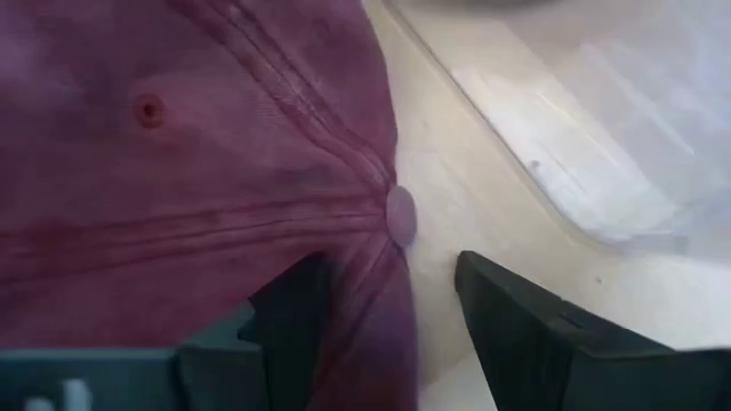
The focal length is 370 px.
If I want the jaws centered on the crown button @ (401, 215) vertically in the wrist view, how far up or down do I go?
up: 1.3 centimetres
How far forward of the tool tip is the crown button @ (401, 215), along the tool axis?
1.0 centimetres
